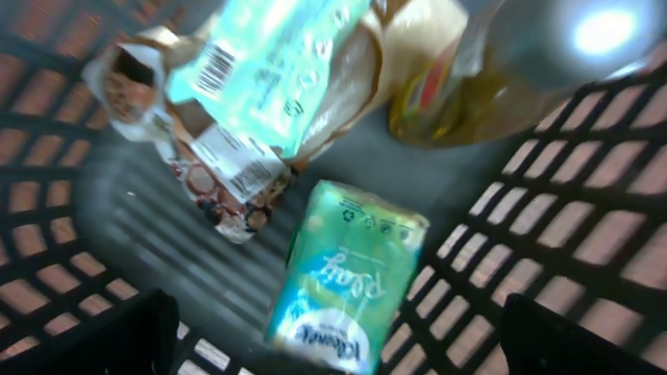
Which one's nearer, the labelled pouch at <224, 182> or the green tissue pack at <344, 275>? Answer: The green tissue pack.
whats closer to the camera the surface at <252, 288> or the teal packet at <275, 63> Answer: The teal packet at <275, 63>.
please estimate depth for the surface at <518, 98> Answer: Approximately 11.2cm.
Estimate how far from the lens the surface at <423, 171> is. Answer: Approximately 25.0cm.
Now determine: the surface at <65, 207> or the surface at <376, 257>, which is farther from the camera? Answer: The surface at <65, 207>.
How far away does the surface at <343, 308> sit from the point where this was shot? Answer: Approximately 13.6cm.
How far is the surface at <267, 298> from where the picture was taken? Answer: Approximately 25.4cm.
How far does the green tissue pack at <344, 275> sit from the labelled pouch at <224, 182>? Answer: Approximately 11.7cm.
